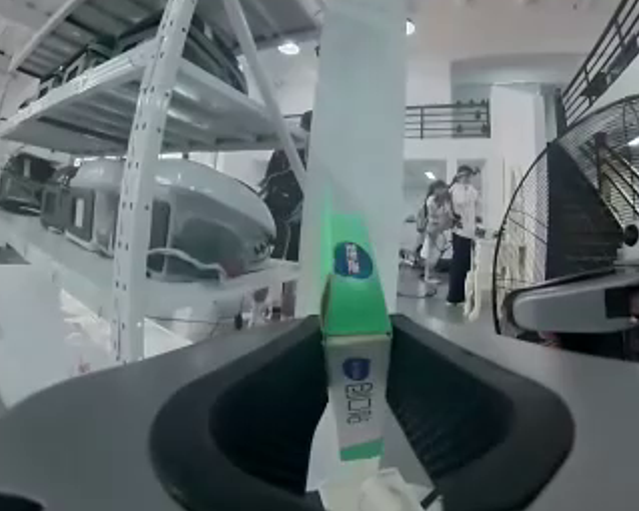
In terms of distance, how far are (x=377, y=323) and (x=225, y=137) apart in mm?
1083

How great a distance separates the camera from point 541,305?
0.173m

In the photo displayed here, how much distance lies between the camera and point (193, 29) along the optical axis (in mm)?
581

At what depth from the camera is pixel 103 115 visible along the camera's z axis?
0.826 meters

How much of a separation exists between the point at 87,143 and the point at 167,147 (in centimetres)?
39.4

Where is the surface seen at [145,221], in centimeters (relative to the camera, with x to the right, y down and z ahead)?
(-26.1, -4.0, 43.1)

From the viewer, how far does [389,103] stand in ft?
2.277

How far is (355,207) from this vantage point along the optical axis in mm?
736

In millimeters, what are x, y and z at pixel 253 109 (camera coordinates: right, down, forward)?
(-167, -342, 663)

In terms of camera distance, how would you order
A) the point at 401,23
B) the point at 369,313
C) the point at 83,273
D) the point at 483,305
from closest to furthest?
the point at 369,313 < the point at 83,273 < the point at 401,23 < the point at 483,305

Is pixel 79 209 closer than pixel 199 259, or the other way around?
pixel 199 259

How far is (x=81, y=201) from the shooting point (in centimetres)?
75.8

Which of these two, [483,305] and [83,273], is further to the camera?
[483,305]

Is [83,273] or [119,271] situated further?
[83,273]

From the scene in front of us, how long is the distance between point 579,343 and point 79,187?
1.083 meters

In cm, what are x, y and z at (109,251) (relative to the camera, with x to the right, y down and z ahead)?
(-51.6, 1.5, 69.5)

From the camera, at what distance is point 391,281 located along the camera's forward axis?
0.846 m

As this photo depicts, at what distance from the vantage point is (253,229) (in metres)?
0.731

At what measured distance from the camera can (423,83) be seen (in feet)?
13.206

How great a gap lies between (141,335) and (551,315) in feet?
1.701

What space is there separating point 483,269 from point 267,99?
8.161 feet

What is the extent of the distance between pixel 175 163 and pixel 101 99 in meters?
0.386

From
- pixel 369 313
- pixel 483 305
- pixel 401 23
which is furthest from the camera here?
pixel 483 305
